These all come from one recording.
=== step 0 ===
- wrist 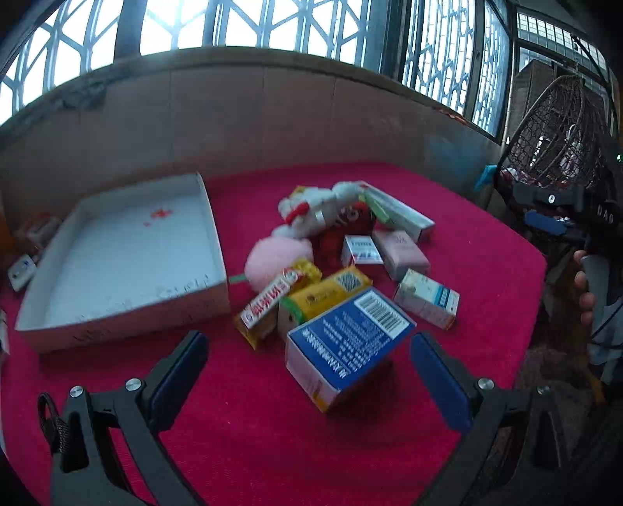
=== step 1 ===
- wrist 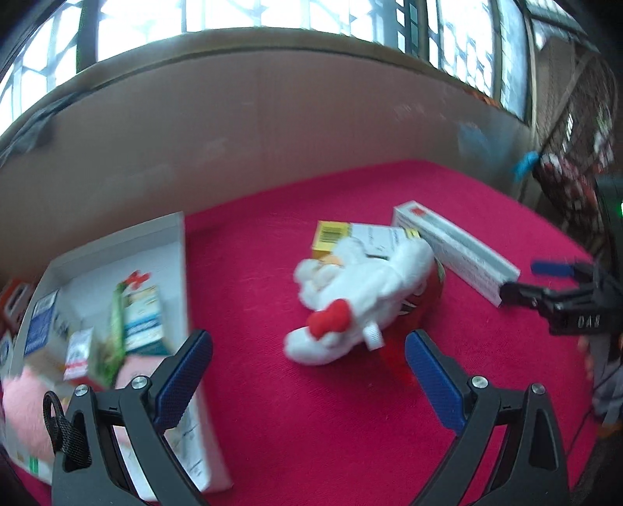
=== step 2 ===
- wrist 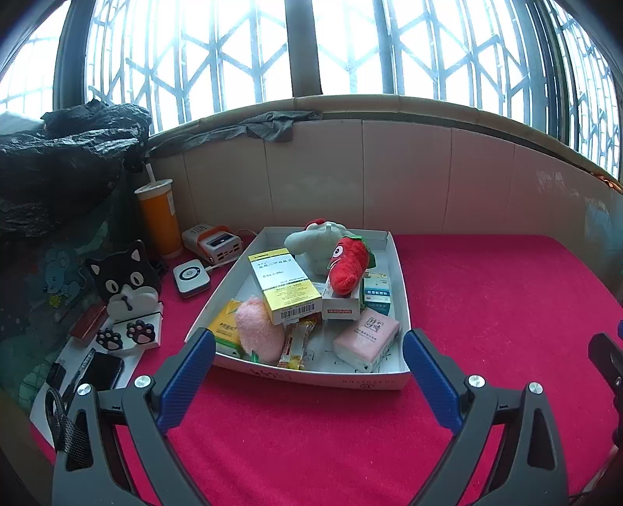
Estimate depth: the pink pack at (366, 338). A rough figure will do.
Approx. 25 centimetres.
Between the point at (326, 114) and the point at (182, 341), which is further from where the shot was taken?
The point at (326, 114).
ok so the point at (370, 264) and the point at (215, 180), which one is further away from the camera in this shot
The point at (215, 180).
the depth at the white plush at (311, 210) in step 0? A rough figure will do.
Approx. 26 centimetres.
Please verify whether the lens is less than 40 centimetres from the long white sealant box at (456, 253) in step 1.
Yes.
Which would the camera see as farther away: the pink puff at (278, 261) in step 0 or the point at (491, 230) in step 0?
The point at (491, 230) in step 0.
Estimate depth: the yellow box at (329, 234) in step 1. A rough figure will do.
Approx. 26 centimetres.
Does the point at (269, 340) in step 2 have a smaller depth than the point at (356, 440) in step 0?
No.
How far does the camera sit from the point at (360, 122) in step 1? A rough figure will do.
Approx. 42 centimetres.
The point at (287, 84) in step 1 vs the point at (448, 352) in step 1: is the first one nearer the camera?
No.
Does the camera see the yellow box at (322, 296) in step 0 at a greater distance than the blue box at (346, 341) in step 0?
Yes.
